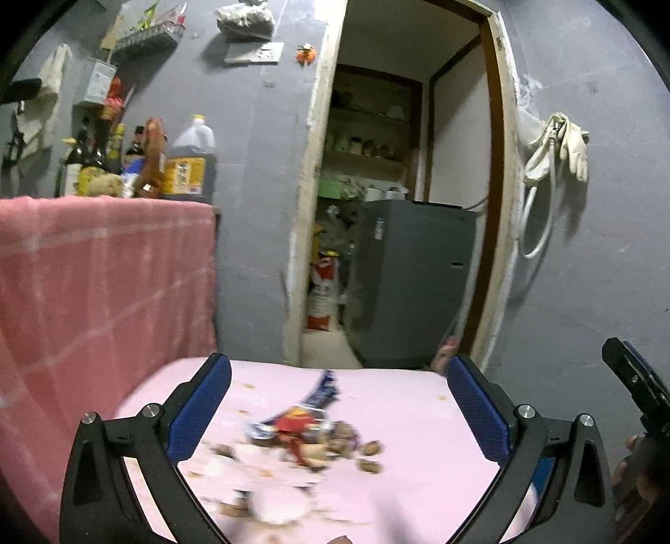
Operator: Where along the depth axis is the spot at (436, 270), counting from the camera, in inches? Roughly is fine.
Robot: 46 inches
Operator: I need to know which of the spot at (390, 193) and the spot at (156, 136) is farther from the camera.
Robot: the spot at (390, 193)
Operator: Depth to the spot at (475, 466), please. Measure in inches. Roughly is fine.
Robot: 8 inches
